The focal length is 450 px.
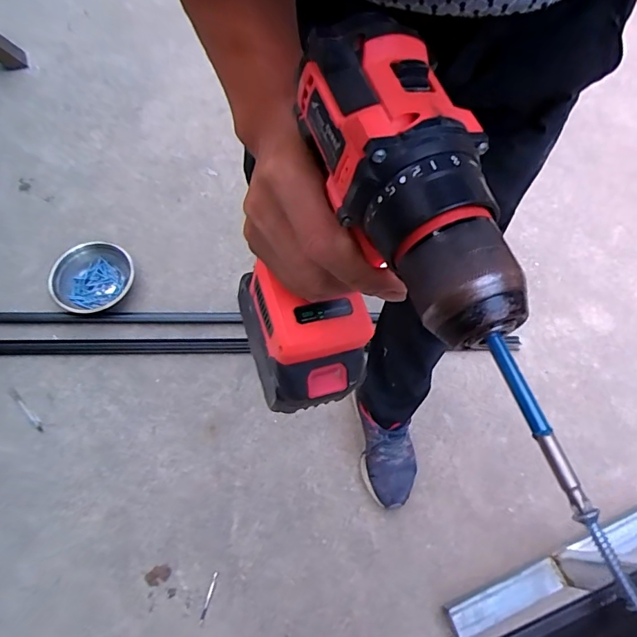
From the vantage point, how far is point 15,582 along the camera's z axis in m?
0.811

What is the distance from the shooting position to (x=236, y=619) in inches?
32.22

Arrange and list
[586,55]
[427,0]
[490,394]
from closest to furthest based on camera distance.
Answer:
[427,0] < [586,55] < [490,394]

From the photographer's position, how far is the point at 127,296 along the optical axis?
1067 mm

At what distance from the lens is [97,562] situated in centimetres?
84.6

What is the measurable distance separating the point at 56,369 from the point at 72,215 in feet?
1.502

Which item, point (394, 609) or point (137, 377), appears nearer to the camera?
point (394, 609)

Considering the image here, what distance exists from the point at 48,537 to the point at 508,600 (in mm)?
870

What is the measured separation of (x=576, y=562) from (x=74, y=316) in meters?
1.151

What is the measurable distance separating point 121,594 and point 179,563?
11.0cm

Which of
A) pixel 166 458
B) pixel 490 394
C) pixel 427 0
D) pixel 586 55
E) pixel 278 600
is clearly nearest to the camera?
pixel 427 0

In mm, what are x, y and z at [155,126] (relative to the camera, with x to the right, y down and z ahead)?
(-497, -584, 1379)

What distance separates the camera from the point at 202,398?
99.6 cm

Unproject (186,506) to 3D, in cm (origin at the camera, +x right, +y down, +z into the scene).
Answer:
(-26.1, 37.1, 89.5)

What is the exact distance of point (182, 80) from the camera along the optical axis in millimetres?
1476

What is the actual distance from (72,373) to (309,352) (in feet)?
2.856

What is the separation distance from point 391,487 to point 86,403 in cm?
66.5

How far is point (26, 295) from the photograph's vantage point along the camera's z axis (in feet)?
3.614

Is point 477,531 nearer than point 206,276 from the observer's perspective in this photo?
Yes

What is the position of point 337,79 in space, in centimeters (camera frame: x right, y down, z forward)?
(0.8, -9.8, 18.6)

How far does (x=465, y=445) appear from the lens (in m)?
0.993

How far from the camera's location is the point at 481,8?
391mm
